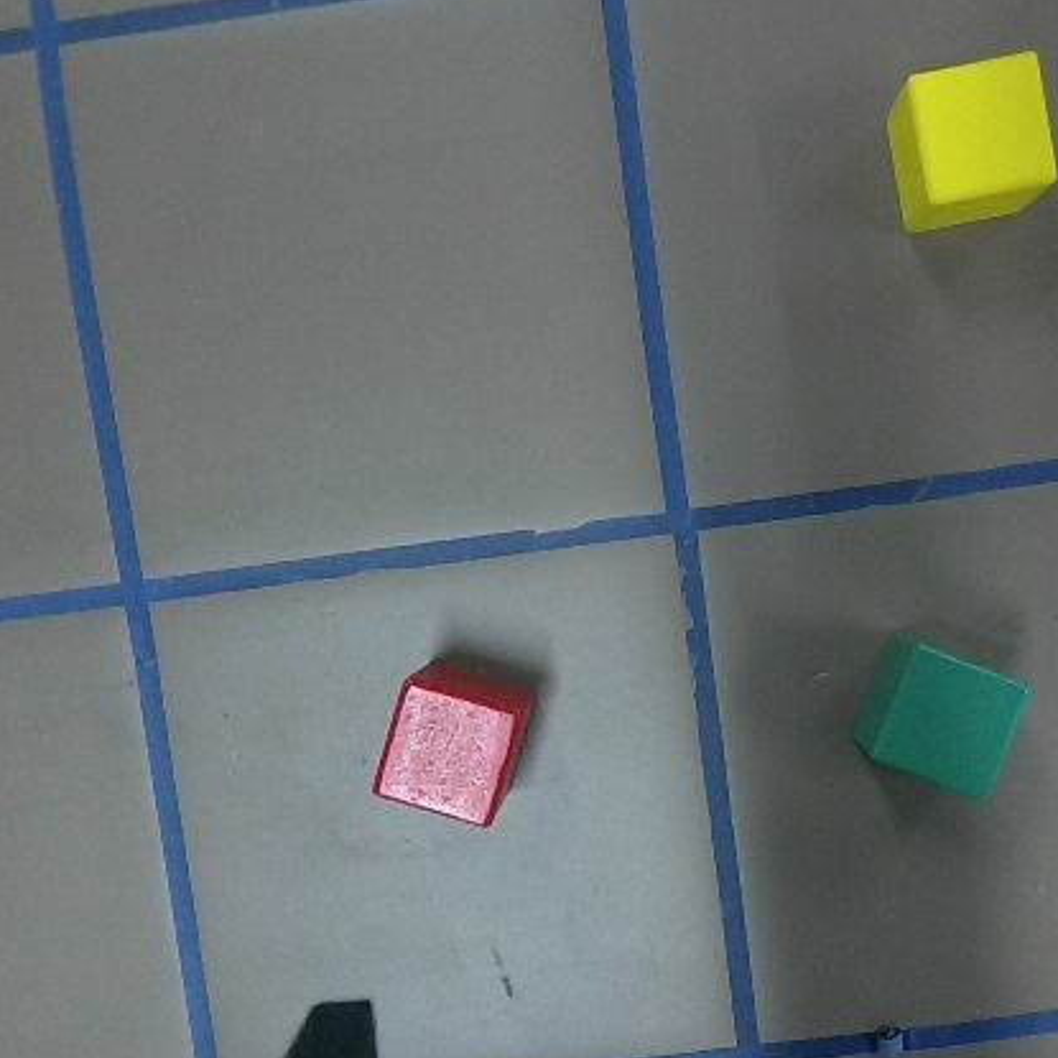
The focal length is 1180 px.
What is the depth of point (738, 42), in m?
0.486
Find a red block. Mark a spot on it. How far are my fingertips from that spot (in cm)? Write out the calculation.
Where the fingertips would meet: pixel (728, 1020), depth: about 16.0 cm
Red block: pixel (457, 732), depth: about 46.3 cm
Forward = object depth - fingertip depth = 46.3 - 16.0 = 30.3 cm
Right of the fingertips: about -8.2 cm
Down from the fingertips: about -0.4 cm
Straight-line distance = sqrt(forward^2 + right^2 + down^2) = sqrt(30.3^2 + (-8.2)^2 + (-0.4)^2) = 31.4 cm
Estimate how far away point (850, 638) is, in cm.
50.4
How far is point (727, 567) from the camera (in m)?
0.502
